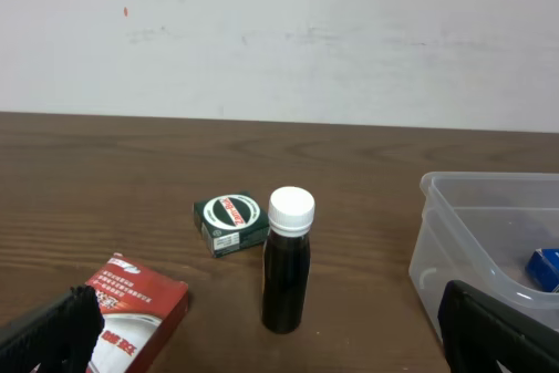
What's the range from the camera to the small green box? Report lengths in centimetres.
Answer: 35.0 centimetres
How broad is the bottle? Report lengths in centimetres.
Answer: 3.1 centimetres
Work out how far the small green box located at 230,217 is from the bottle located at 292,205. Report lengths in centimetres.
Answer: 13.3 centimetres
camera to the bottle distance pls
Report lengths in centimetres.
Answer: 22.9 centimetres
